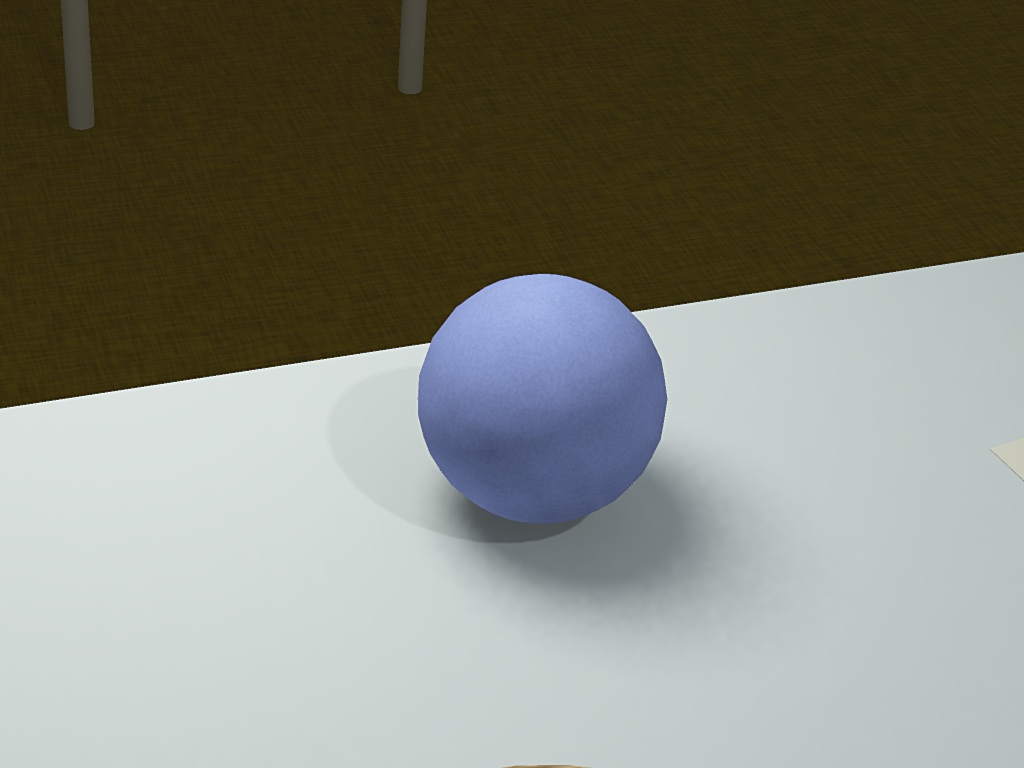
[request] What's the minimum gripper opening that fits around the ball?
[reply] 2.2 in
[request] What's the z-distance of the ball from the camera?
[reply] 17.0 in
